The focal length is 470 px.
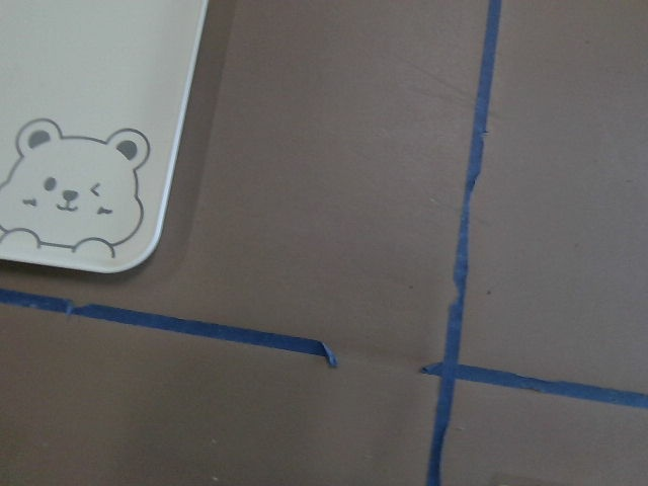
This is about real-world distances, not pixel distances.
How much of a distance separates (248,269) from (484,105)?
8.63 inches

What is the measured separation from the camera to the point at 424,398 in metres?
0.321

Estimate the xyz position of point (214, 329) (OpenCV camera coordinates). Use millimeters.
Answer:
(-78, 62, 330)

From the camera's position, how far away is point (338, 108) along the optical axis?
14.24 inches

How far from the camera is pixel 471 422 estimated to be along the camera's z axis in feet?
1.045

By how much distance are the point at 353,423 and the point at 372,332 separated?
0.062 metres

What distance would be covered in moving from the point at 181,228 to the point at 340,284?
0.405ft

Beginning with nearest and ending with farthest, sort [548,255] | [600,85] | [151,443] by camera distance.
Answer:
1. [151,443]
2. [548,255]
3. [600,85]

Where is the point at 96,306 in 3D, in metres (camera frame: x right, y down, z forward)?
(-0.163, 0.046, 0.333)

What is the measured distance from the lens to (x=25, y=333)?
12.97 inches

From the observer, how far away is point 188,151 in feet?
1.163

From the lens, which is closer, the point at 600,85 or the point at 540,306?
the point at 540,306

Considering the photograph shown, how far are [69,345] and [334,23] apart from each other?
31.4 centimetres

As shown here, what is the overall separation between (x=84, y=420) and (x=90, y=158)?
0.188m

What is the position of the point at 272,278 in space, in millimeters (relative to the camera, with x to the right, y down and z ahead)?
(-38, 27, 337)

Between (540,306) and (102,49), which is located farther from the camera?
(102,49)

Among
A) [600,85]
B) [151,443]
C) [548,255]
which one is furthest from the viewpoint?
[600,85]

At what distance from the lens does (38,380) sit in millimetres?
324

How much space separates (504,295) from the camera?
334mm

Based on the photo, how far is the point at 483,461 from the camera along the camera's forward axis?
31.4cm

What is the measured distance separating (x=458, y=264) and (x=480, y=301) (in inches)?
1.18

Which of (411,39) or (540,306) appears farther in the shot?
(411,39)

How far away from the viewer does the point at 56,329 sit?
33.0 centimetres
